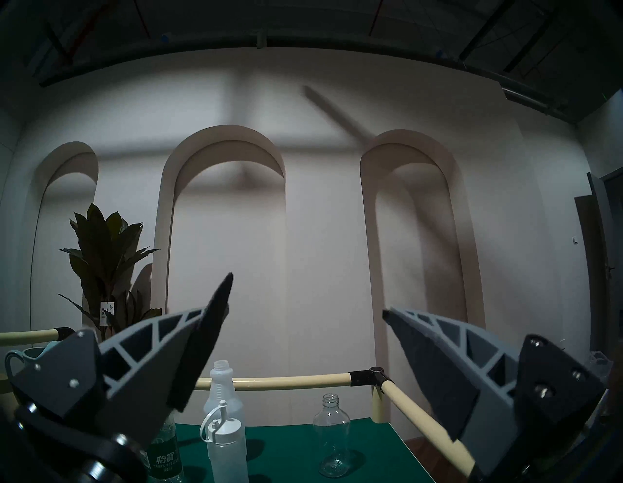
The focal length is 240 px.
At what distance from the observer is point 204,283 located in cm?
151.9

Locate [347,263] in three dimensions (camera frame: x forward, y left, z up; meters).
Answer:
(1.437, -0.240, -0.128)

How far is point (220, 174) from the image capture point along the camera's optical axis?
1.678 metres

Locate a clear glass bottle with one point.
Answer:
[332, 434]

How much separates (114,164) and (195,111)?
664 mm

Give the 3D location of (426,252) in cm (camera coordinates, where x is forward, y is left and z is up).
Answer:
(169.2, -86.7, -7.7)

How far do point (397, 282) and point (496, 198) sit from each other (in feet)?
3.338

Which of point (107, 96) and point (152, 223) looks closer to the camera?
point (152, 223)

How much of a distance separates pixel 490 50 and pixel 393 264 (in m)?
3.845

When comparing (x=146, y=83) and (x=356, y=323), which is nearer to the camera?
(x=356, y=323)

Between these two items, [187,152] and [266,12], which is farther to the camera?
[266,12]

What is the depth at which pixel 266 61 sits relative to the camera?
66.87 inches

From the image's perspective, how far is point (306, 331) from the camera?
1.338m

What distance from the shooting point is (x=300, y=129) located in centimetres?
159.5

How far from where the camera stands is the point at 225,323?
147.8 cm

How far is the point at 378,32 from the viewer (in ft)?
10.254

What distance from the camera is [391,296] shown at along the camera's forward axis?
1604 millimetres

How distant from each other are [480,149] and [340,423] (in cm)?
216.8
